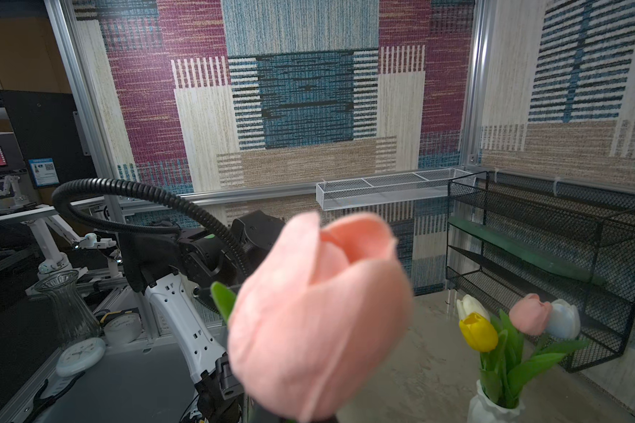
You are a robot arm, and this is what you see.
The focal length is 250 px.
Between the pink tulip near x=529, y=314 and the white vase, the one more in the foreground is the pink tulip.
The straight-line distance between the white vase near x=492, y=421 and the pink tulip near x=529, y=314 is 6.4 inches.
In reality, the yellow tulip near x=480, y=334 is 1.3 inches wide.
